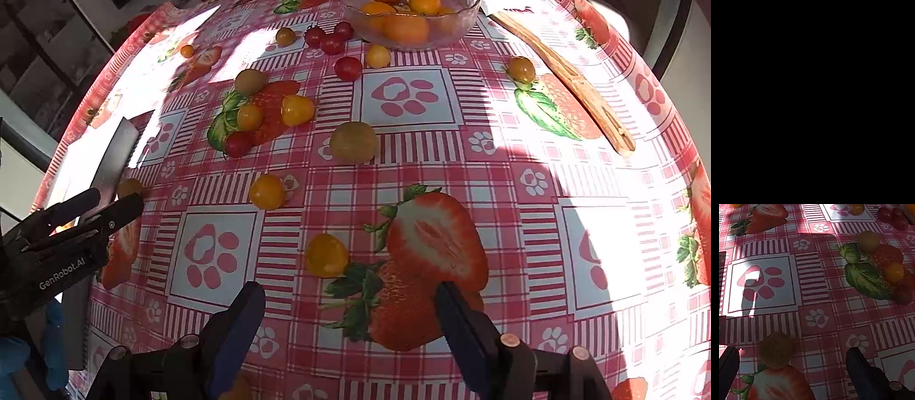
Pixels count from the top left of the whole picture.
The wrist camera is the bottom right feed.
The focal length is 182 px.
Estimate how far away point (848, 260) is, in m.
0.185
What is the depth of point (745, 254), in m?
0.199
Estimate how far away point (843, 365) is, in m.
0.131
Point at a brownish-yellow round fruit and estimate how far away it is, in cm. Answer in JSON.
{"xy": [776, 350], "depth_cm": 12.4}
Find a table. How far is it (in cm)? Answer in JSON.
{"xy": [766, 289], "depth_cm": 17.3}
